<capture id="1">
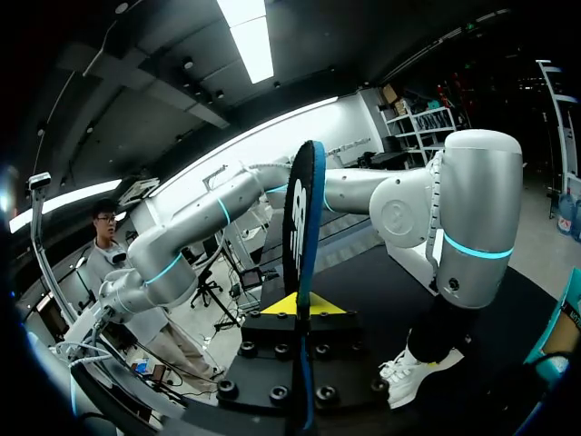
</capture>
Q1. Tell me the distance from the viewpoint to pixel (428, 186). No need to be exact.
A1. 0.2 metres

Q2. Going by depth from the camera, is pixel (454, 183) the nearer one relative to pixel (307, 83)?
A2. yes

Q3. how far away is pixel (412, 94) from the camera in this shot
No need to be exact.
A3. 2.6 metres

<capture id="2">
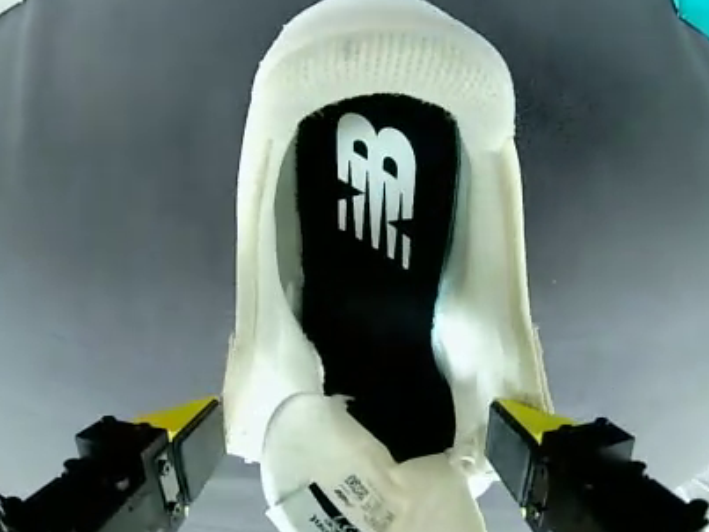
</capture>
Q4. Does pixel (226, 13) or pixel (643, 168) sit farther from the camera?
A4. pixel (643, 168)

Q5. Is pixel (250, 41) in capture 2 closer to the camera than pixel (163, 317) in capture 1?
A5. yes

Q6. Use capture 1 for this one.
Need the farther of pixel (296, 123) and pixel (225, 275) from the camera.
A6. pixel (296, 123)

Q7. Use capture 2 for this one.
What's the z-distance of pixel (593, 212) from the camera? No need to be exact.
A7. 0.2 metres

